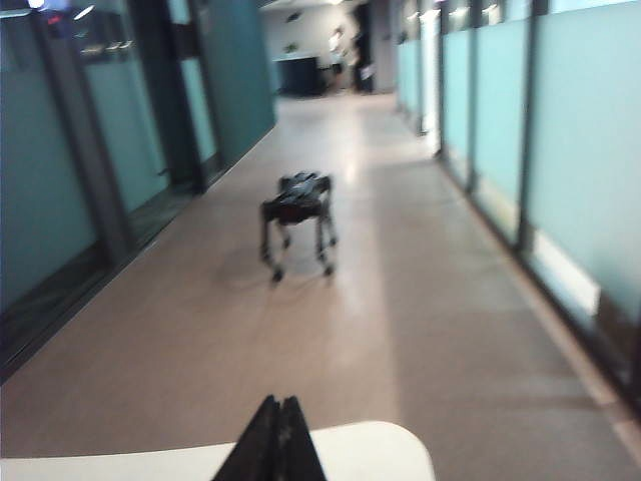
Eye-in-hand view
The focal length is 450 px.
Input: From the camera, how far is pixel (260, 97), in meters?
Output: 6.028 meters
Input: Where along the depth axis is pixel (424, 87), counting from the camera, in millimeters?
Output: 5241 millimeters
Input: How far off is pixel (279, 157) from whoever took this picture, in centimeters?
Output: 539.5 centimeters
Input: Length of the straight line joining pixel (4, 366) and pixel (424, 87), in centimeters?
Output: 473.2 centimeters
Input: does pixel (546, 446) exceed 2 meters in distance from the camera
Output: no
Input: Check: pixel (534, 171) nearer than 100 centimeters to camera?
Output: no
